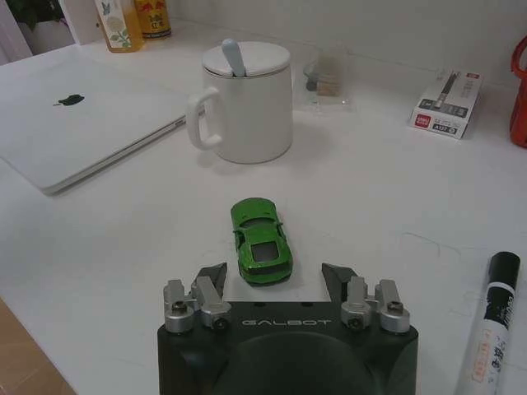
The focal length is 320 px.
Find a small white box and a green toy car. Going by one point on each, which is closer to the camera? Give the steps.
Small white box: at (445, 104), depth ≈ 37.4 cm
Green toy car: at (262, 239), depth ≈ 22.6 cm
Comparison: 22.6 < 37.4
Closer to the camera: green toy car
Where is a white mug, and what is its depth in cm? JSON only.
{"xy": [243, 103], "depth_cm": 29.4}
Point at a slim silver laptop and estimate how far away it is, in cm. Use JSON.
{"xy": [78, 115], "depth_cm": 40.7}
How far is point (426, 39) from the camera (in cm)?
48.1
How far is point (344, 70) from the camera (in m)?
0.489
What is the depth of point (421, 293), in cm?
22.5
